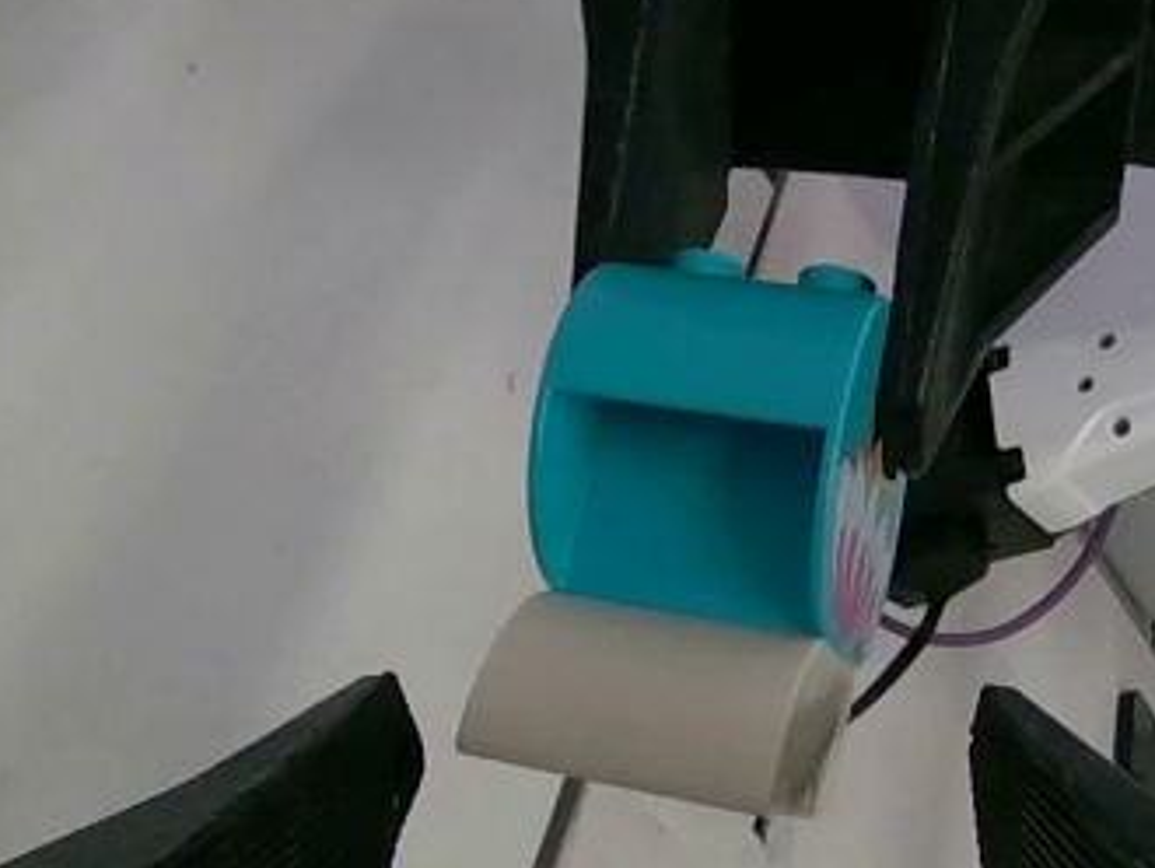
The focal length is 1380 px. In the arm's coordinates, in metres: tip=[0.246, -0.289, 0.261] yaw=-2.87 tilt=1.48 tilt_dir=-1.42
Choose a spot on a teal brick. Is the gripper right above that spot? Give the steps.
Teal brick: pixel (691, 484)
Where the gripper would land: (683, 707)
Error right in the picture ~ -0.014 m
Error up in the picture ~ 0.017 m
Picture right, in the arm's axes = (cos(yaw), sin(yaw)) = (cos(-2.87), sin(-2.87)) = (-0.963, -0.268)
Picture up, in the arm's axes = (-sin(yaw), cos(yaw)) = (0.268, -0.963)
Move = error right * picture right + error up * picture up = -0.014 * (-0.963, -0.268) + 0.017 * (0.268, -0.963) = (0.018, -0.013) m
Goal = tip + move = (0.246, -0.289) + (0.018, -0.013) = (0.264, -0.302) m
Distance to move = sqrt(0.018**2 + (-0.013)**2) = 0.022 m
Lined up (within 0.02 m)? 0.022 >= 0.02, so no
